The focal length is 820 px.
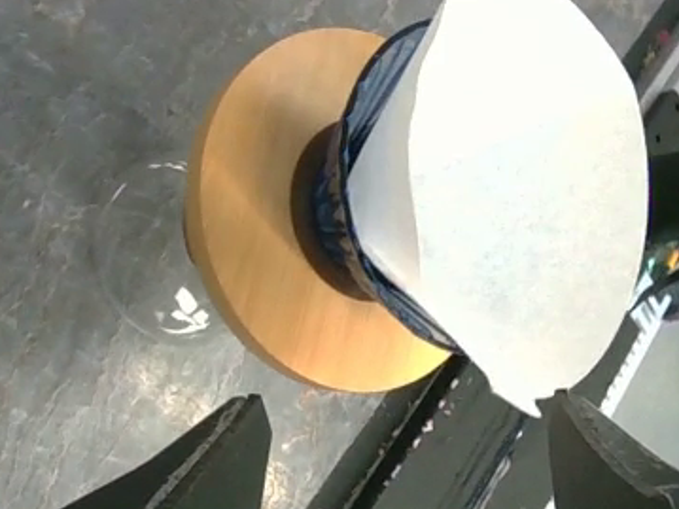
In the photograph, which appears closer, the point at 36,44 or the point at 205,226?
the point at 205,226

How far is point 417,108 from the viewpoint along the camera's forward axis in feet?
0.59

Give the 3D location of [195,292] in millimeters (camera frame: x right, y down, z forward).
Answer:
(-67, 18, 394)

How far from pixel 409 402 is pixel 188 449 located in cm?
36.0

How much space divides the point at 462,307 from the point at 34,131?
242mm

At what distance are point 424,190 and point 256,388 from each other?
0.25m

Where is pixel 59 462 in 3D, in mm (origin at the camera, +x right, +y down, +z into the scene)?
(-117, 88, 352)

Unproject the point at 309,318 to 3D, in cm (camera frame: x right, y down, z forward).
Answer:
(-0.9, 2.0, 25.5)

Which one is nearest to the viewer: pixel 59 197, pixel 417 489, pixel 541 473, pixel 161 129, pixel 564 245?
pixel 564 245

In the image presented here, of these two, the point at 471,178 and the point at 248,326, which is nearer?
the point at 471,178

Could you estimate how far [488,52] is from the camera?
0.20 m

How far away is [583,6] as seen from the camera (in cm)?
58.1

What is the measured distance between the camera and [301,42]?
0.27 m

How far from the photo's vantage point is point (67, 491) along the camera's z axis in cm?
35.2

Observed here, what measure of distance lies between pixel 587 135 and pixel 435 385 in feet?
0.92

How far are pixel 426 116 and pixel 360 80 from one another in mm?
33

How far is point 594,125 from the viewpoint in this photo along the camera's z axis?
0.22 metres

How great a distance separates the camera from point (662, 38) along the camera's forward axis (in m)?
0.64

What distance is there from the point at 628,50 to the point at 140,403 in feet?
1.46

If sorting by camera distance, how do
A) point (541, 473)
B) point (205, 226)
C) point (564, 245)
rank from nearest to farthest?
1. point (564, 245)
2. point (205, 226)
3. point (541, 473)

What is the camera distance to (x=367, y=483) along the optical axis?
44.1 centimetres

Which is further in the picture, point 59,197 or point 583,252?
point 59,197

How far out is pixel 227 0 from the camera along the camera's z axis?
41.8 cm
